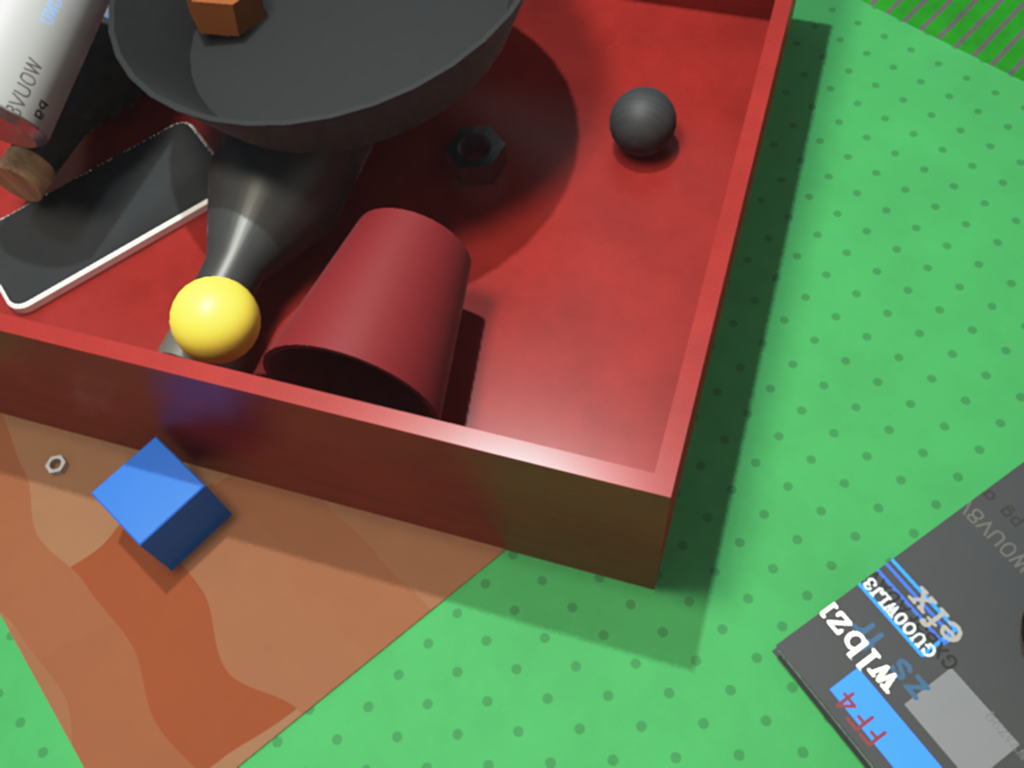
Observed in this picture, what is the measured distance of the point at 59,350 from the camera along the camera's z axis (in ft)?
1.386

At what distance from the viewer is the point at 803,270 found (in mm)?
547

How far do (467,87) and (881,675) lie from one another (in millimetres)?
347

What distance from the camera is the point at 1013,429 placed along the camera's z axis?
0.492 meters

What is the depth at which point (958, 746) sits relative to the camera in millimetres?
413

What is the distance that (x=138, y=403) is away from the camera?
17.87 inches

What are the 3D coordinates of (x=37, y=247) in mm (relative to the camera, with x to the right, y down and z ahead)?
(-286, -82, 584)

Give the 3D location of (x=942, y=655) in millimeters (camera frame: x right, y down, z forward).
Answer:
(191, 121, 431)

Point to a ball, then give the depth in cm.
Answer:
[642,121], 56.0 cm

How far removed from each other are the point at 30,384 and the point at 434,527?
0.211m

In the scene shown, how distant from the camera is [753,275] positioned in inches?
21.59

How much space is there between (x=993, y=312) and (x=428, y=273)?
0.306 metres

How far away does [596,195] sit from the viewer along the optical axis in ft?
1.904

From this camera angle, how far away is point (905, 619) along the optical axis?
1.444 ft

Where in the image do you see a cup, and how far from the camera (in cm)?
[380, 316], 44.9 cm

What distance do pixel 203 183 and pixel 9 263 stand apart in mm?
123

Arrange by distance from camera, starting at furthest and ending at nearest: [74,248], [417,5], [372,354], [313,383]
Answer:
[74,248] > [417,5] > [313,383] > [372,354]

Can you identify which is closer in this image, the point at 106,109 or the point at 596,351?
the point at 596,351

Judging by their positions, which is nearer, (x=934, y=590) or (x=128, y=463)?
(x=934, y=590)
